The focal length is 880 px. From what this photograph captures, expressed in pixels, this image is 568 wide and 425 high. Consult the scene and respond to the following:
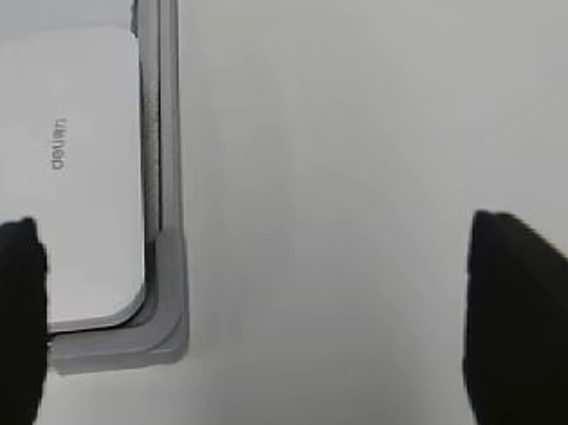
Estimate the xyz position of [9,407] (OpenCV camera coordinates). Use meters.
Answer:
(-0.032, 0.023, 0.107)

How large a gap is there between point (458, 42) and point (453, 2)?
25mm

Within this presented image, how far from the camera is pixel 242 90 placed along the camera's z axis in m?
0.400

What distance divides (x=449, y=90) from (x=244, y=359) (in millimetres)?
156

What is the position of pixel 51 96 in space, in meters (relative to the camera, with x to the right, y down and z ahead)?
(-0.095, -0.047, 0.355)

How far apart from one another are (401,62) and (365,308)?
0.124 metres

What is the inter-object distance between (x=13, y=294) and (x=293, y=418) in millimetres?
239

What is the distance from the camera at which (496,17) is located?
1.397ft

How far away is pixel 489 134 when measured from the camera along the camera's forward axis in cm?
39.4

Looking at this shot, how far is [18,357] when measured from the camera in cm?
10.9

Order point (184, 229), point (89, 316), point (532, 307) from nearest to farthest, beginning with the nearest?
point (532, 307) < point (89, 316) < point (184, 229)

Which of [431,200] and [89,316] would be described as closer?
[89,316]

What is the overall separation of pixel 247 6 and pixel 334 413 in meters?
0.197

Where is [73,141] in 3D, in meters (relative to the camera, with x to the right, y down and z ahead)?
(-0.082, -0.028, 0.342)

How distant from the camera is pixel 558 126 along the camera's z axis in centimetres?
39.6

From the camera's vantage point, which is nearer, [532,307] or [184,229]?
[532,307]

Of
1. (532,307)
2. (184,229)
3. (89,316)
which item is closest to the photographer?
(532,307)

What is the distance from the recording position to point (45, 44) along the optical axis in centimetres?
36.8

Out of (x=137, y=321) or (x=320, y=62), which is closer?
(x=137, y=321)

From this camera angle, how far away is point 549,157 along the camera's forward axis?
1.274 feet

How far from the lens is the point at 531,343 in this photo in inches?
3.89

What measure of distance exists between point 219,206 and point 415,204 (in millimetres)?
82

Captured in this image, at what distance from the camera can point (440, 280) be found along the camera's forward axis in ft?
1.183
